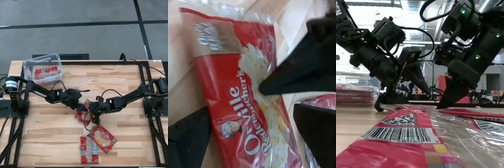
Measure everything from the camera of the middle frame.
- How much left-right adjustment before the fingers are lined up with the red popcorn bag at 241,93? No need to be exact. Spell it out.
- Eight millimetres left
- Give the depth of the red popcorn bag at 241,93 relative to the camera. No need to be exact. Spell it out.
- One hundred eight millimetres
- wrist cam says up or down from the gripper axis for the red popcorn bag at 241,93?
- Up
